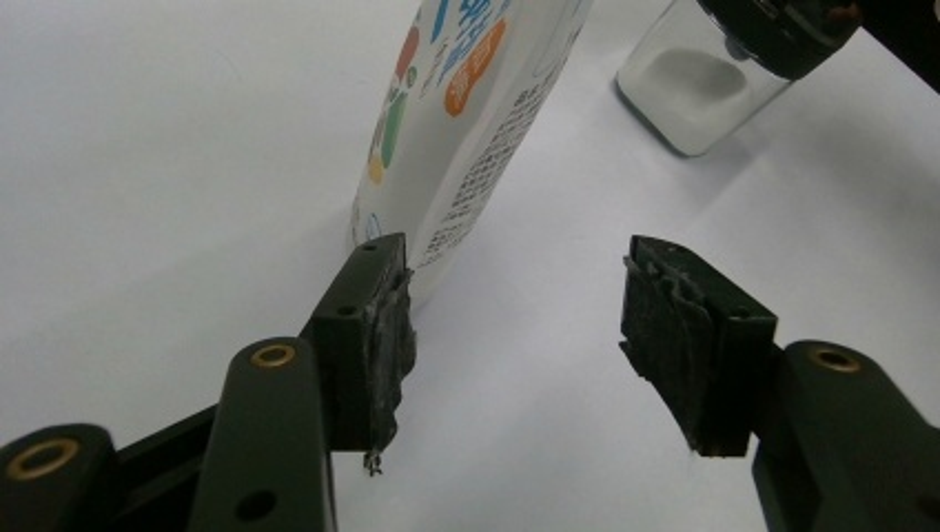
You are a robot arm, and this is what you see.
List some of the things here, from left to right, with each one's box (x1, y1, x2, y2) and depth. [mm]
- white carton: [350, 0, 592, 306]; 102 mm
- glass jar: [616, 0, 860, 155]; 244 mm

